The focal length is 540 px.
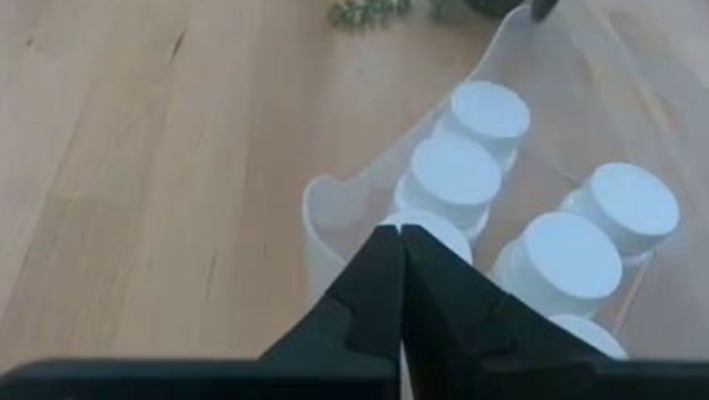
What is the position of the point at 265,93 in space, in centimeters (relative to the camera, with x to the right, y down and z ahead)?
(-5.5, -6.5, 32.5)

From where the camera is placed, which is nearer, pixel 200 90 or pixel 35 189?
pixel 35 189

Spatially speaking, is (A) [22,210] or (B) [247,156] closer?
(A) [22,210]

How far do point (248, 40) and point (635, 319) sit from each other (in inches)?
10.98

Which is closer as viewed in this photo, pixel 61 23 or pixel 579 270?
pixel 579 270

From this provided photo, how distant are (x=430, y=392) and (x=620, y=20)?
1.481 feet

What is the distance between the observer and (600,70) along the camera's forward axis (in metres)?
0.394

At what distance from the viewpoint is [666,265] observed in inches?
11.57

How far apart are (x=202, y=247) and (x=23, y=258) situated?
78 mm

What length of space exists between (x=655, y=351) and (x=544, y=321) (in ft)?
0.761

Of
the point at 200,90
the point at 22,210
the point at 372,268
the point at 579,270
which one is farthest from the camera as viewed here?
the point at 200,90

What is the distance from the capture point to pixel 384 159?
307 millimetres

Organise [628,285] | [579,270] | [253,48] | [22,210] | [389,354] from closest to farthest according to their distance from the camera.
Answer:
[389,354]
[579,270]
[22,210]
[628,285]
[253,48]

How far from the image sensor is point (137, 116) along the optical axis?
298 mm

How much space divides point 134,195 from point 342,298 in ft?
0.725

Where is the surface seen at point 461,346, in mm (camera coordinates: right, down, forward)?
(13, 18, 66)

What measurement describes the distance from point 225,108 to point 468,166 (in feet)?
0.526

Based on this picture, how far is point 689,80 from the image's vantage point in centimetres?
40.3

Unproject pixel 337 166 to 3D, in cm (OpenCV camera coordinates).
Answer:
(-0.9, -1.9, 30.0)

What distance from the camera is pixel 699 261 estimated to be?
298 mm

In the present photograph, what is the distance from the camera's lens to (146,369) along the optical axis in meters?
0.035

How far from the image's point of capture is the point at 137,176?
0.901 feet

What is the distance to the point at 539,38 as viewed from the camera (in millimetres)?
405
